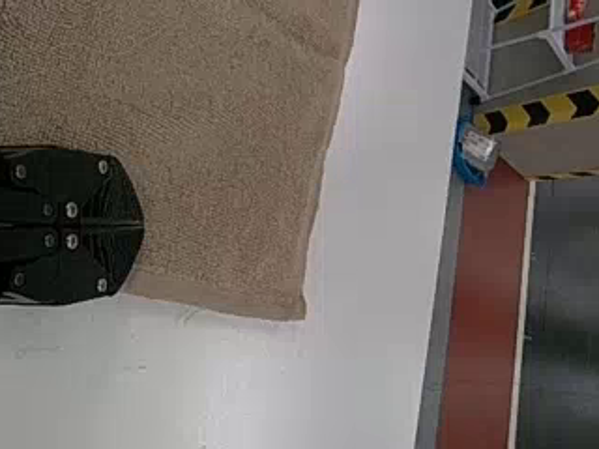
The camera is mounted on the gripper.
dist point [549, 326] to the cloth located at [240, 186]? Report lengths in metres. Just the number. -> 3.333
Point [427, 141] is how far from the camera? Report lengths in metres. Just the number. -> 0.397
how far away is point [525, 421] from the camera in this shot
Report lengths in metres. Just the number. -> 2.605
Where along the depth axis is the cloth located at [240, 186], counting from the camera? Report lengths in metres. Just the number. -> 0.243
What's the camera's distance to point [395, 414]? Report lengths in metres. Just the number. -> 0.348
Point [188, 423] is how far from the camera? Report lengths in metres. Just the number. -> 0.222
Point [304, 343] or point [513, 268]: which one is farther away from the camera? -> point [513, 268]
